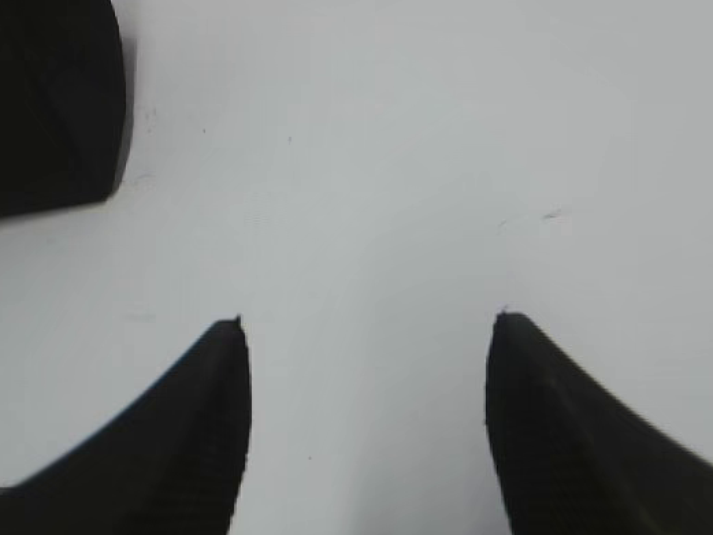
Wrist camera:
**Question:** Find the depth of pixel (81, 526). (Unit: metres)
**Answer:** 0.065

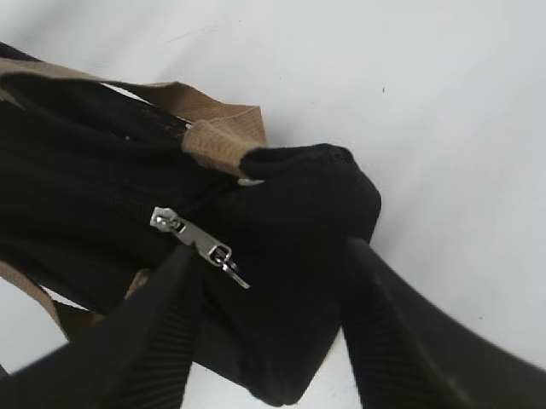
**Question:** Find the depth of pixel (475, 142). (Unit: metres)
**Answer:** 0.321

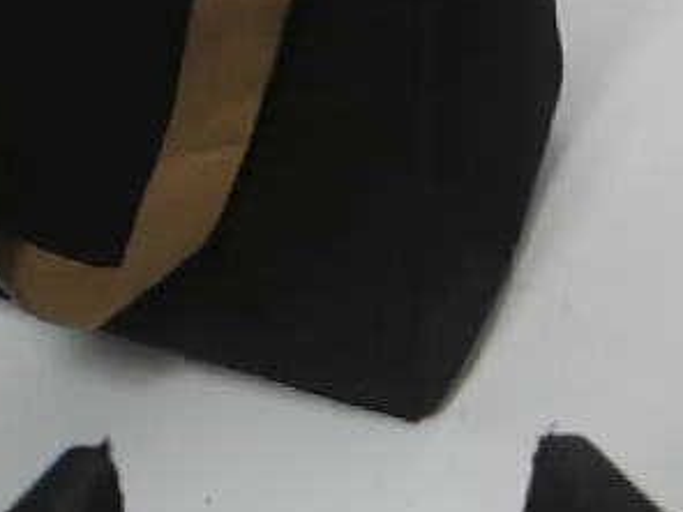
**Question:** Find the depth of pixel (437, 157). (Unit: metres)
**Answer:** 0.334

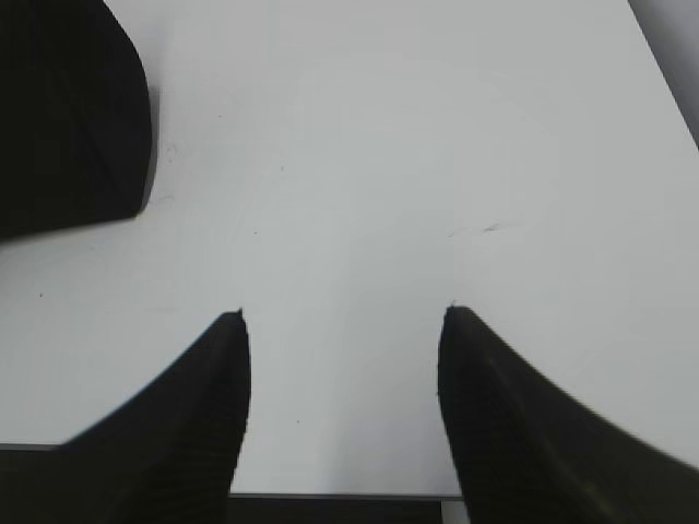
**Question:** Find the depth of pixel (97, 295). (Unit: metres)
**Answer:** 0.378

